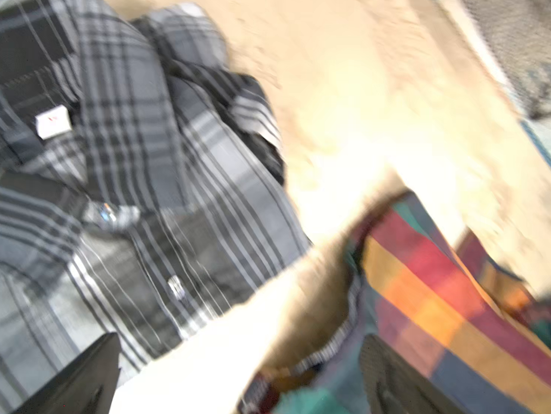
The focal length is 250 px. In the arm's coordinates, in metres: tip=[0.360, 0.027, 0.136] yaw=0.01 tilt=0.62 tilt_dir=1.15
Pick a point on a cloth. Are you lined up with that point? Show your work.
Cloth: pixel (420, 303)
Going straight down, the gripper lands at: (200, 293)
Offset right in the image ≈ 0.235 m
Offset up in the image ≈ -0.031 m
Image right, in the arm's axes = (cos(yaw), sin(yaw)) = (cos(0.01), sin(0.01)) = (1.000, 0.010)
Image up, in the arm's axes = (-sin(yaw), cos(yaw)) = (-0.010, 1.000)
Move = offset right × image right + offset up × image up = 0.235 × (1.000, 0.010) + (-0.031) × (-0.010, 1.000) = (0.235, -0.029) m
New position = tip + move = (0.360, 0.027) + (0.235, -0.029) = (0.595, -0.002) m
Distance to move = √(0.235² + (-0.029)²) = 0.237 m
Lined up (within 0.02 m)? 0.237 ≥ 0.02, so no
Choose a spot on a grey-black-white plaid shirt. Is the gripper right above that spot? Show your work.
Grey-black-white plaid shirt: pixel (124, 225)
Going straight down, the gripper lands at: (200, 293)
Offset right in the image ≈ -0.051 m
Offset up in the image ≈ 0.044 m
Image right, in the arm's axes = (cos(yaw), sin(yaw)) = (cos(0.01), sin(0.01)) = (1.000, 0.010)
Image up, in the arm's axes = (-sin(yaw), cos(yaw)) = (-0.010, 1.000)
Move = offset right × image right + offset up × image up = -0.051 × (1.000, 0.010) + 0.044 × (-0.010, 1.000) = (-0.051, 0.043) m
New position = tip + move = (0.360, 0.027) + (-0.051, 0.043) = (0.309, 0.070) m
Distance to move = √((-0.051)² + 0.043²) = 0.067 m
Lined up (within 0.02 m)? 0.067 ≥ 0.02, so no
